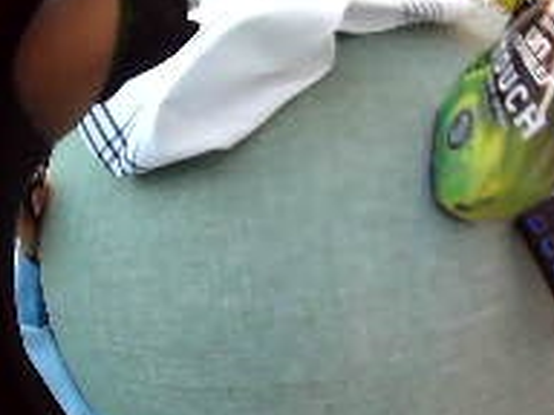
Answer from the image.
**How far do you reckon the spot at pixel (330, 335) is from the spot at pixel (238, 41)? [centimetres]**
I get 17.5 centimetres.

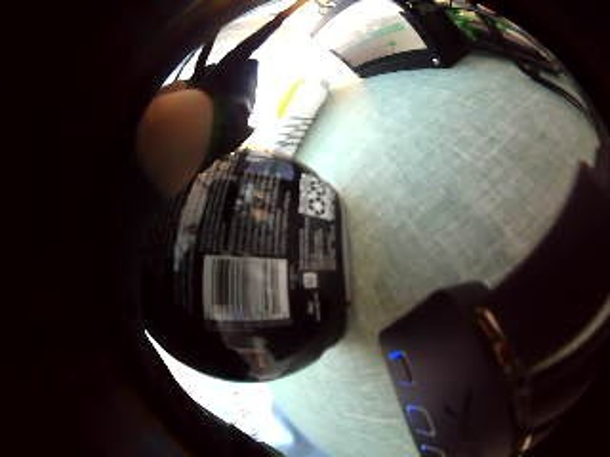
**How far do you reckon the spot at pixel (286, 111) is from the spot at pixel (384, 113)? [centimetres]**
I get 14.8 centimetres.

